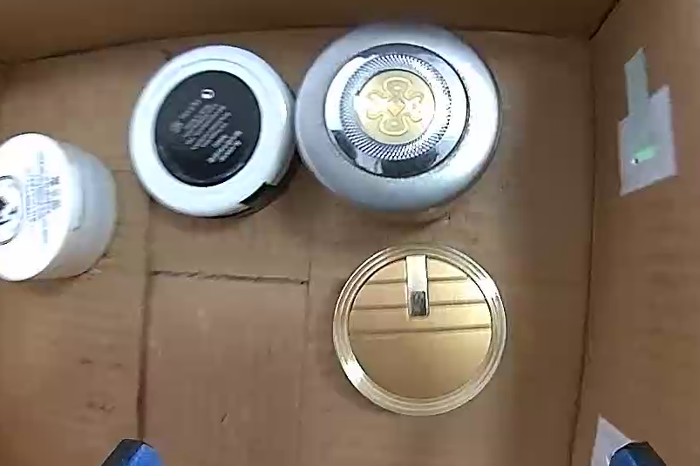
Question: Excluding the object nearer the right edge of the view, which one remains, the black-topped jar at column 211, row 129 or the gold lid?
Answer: The black-topped jar.

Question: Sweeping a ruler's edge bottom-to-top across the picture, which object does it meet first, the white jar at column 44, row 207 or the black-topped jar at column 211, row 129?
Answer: The white jar.

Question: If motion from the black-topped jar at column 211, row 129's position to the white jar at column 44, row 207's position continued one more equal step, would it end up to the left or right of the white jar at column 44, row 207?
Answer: Left.

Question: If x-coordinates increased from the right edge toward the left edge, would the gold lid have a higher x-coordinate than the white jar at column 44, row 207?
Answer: No.

